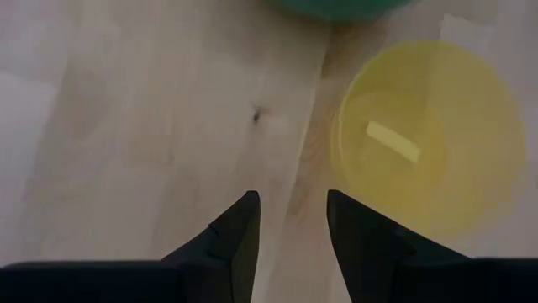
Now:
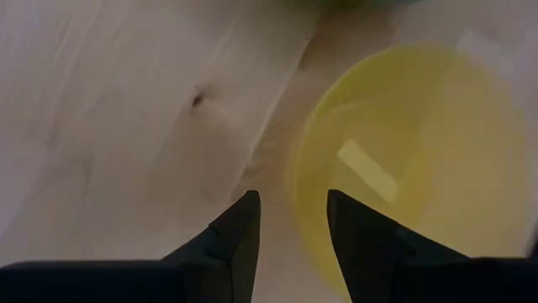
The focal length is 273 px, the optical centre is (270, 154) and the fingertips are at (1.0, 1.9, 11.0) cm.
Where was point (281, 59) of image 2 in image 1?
[307, 73]
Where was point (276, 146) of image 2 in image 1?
[318, 138]
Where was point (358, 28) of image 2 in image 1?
[359, 37]
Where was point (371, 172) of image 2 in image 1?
[396, 141]
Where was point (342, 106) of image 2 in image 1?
[361, 97]
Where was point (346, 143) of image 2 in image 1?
[370, 124]
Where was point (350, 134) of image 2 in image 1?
[372, 117]
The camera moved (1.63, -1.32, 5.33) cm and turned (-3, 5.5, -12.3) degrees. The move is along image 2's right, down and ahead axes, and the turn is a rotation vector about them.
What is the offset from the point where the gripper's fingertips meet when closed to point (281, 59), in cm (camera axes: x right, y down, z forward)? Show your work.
Match in image 1: (307, 73)
Lens distortion: small
Without the rotation = (307, 73) rotated by (3, -5.5, 12.3) degrees = (299, 65)
Disparity in x = 299 − 281 = 18 px
Pixels from centre = 299 − 270 = 29 px
Depth = (focal length × move right − pixels from centre × move ahead) / disparity = (273 × 1.63 − 29 × 5.33) / 18 = (444.99 − 154.57) / 18 = 290.42 / 18 = 16.1 cm
Right of the camera = (x − centre x) × depth / focal length = (281 − 270) × 16.1 / 273 = 0.6 cm
Down from the camera = (y − centre y) × depth / focal length = (59 − 154) × 16.1 / 273 = -5.6 cm
From the fingertips = (right, down, depth) − fingertips = (0.6, -5.6, 16.1) − (1.0, 1.9, 11.0) = (-0.4, -7.5, 5.1) cm
Between the fingers? no
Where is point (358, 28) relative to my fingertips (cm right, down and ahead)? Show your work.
Match in image 1: (359, 37)
Lens distortion: small
Without the rotation = (359, 37) rotated by (3, -5.5, 12.3) degrees = (357, 43)
Disparity in y = 43 − 28 = 15 px
Pixels from centre = 43 − 154 = -111 px
Depth = (focal length × move down − pixels from centre × move ahead) / disparity = (273 × (-1.32) − (-111) × 5.33) / 15 = (-360.36 − (-591.63)) / 15 = 231.27 / 15 = 15.4 cm
Right of the camera = (x − centre x) × depth / focal length = (358 − 270) × 15.4 / 273 = 5.0 cm
Down from the camera = (y − centre y) × depth / focal length = (28 − 154) × 15.4 / 273 = -7.1 cm
From the fingertips = (right, down, depth) − fingertips = (5.0, -7.1, 15.4) − (1.0, 1.9, 11.0) = (4.0, -9.0, 4.4) cm
Between the fingers? no
